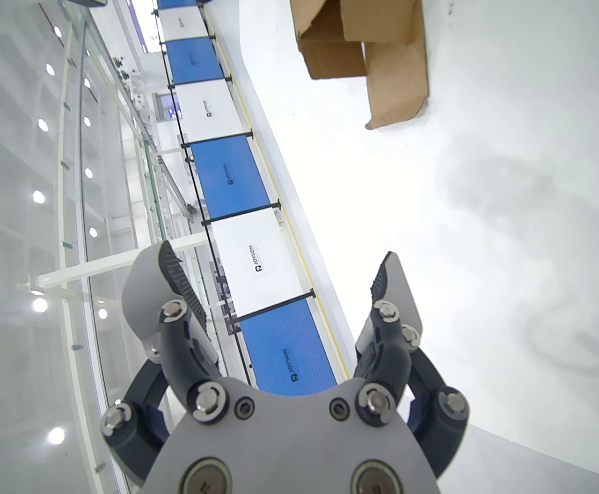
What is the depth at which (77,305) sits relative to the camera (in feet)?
11.919

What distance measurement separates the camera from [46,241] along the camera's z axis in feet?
12.410

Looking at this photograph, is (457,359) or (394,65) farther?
(457,359)

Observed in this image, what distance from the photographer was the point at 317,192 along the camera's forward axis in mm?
457

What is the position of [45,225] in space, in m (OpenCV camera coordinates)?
(-4.551, -0.519, 3.821)

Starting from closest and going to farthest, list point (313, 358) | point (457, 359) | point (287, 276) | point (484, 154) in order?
point (484, 154) → point (457, 359) → point (313, 358) → point (287, 276)

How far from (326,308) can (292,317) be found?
1.768 feet

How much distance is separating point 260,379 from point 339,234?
2692 millimetres

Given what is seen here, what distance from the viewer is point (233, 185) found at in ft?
11.052

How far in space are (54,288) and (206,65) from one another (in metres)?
4.665

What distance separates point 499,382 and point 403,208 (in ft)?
0.636

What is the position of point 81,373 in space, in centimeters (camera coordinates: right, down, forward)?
(-338.5, 192.4, 334.2)

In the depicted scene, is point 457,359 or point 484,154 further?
point 457,359

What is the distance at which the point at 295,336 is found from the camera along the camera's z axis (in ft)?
9.258

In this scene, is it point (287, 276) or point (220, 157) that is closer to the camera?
point (287, 276)

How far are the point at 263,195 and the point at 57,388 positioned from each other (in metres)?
4.445

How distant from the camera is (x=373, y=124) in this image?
9.81 inches

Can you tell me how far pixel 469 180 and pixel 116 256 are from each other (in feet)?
12.536

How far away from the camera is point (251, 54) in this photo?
1.943 ft

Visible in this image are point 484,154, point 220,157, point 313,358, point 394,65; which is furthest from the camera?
point 220,157

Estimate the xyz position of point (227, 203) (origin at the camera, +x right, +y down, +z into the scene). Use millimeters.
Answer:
(-941, -724, 3267)

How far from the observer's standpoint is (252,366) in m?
2.654

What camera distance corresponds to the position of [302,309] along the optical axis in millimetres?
2950
